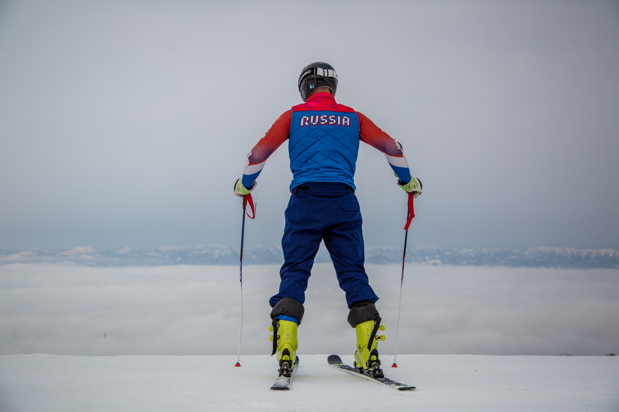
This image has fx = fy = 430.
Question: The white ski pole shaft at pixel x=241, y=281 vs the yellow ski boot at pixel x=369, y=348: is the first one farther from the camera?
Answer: yep

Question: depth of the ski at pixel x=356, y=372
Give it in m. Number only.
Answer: 2.36

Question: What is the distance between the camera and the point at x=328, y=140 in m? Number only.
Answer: 2.46

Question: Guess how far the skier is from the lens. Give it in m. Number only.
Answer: 2.35

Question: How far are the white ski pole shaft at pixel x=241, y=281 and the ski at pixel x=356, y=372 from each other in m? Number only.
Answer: 0.87

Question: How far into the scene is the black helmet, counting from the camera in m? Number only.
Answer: 2.63

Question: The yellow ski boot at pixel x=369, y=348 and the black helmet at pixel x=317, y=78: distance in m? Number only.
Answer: 1.59

